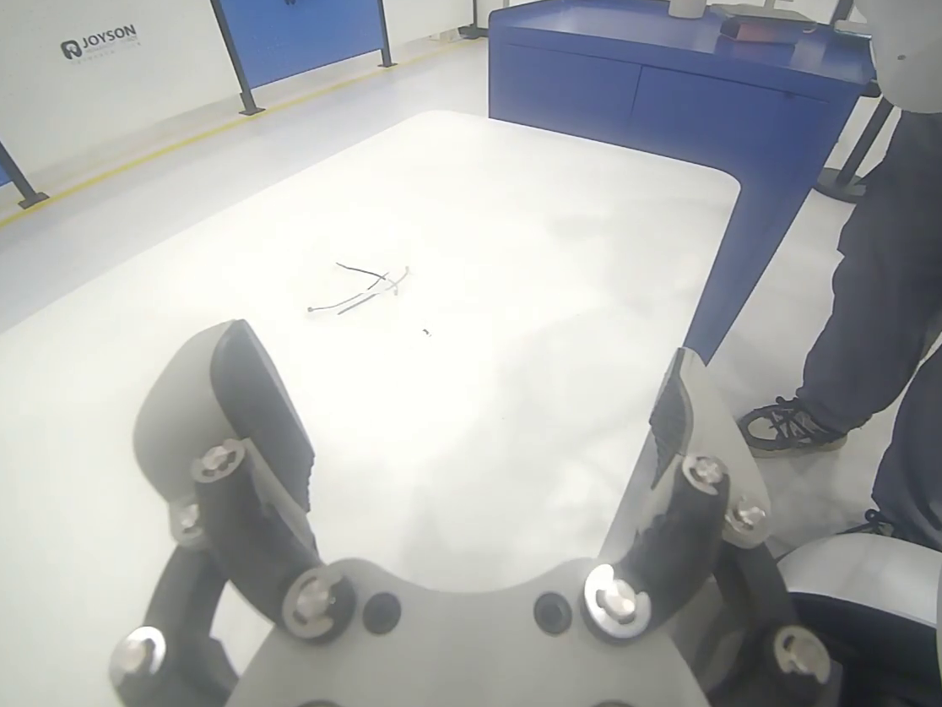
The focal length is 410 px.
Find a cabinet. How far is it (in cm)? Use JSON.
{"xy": [668, 63], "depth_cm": 62.8}
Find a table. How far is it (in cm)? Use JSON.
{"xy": [543, 224], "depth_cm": 52.0}
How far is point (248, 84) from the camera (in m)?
2.779
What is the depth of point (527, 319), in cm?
39.7
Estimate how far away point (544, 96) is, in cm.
76.2
